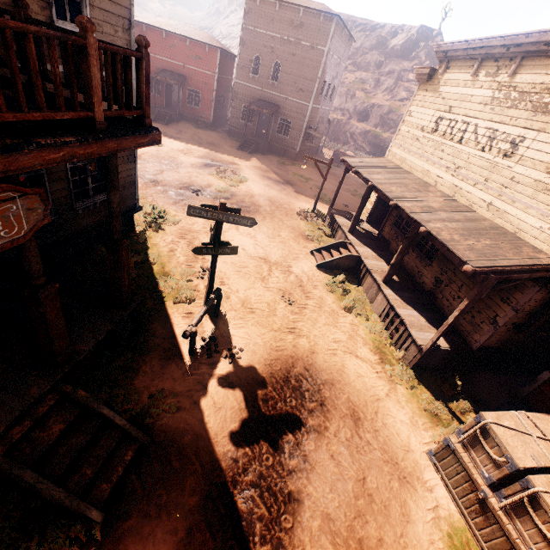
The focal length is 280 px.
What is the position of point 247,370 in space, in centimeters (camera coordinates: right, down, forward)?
(-71, 242, 695)

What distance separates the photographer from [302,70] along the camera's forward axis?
23.8 meters

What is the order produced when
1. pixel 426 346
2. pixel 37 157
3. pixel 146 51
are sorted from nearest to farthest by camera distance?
1. pixel 37 157
2. pixel 146 51
3. pixel 426 346

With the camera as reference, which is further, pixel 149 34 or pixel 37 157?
pixel 149 34

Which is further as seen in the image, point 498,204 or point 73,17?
point 73,17

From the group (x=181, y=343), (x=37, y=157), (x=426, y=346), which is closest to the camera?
(x=37, y=157)

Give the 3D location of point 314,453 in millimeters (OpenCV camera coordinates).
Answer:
(823, 3751, 5785)

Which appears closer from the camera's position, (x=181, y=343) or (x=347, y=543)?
(x=347, y=543)

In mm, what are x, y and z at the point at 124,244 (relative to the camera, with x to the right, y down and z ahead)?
(-3008, -608, 5484)

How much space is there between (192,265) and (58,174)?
14.6ft

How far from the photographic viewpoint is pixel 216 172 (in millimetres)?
18094

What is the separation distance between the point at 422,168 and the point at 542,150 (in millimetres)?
4608

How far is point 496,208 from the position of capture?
8383mm

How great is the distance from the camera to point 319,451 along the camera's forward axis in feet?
19.2

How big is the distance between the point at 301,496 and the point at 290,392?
81.8 inches

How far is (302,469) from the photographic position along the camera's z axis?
548 centimetres

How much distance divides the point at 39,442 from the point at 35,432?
0.19m

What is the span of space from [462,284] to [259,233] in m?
8.41

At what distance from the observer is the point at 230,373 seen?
6777mm

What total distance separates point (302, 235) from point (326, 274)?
3269mm

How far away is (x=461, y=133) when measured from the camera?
1002 centimetres

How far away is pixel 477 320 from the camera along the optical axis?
845cm

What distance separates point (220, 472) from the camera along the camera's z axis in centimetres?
509
